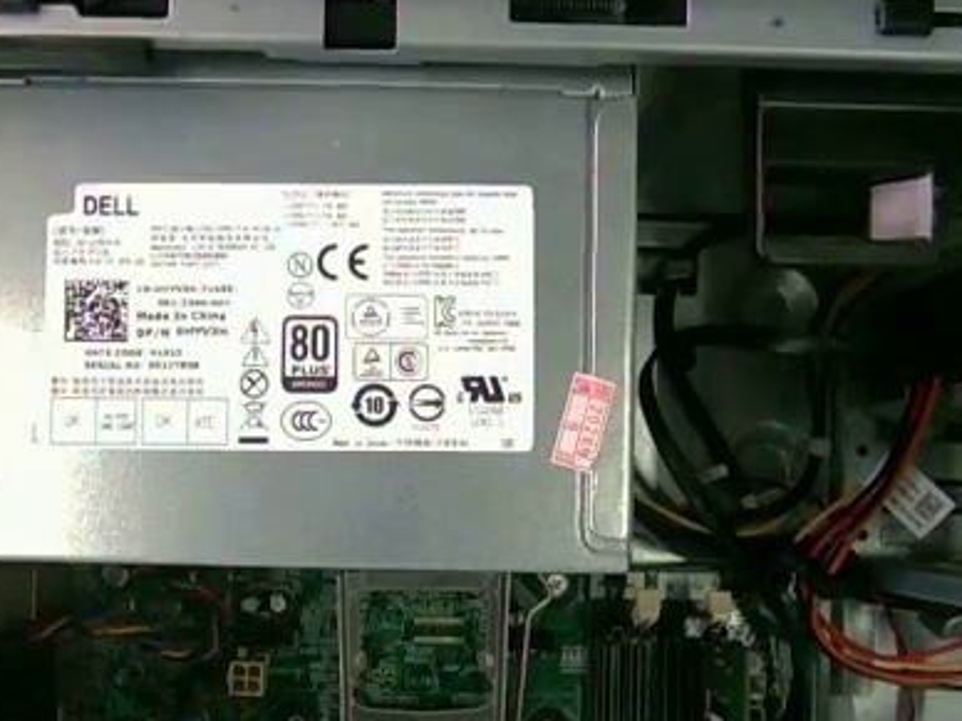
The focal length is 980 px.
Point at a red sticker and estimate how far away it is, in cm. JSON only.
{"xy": [581, 437], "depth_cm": 15.6}
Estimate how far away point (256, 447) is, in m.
0.156
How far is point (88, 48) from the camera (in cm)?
15.0
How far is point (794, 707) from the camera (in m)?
0.287
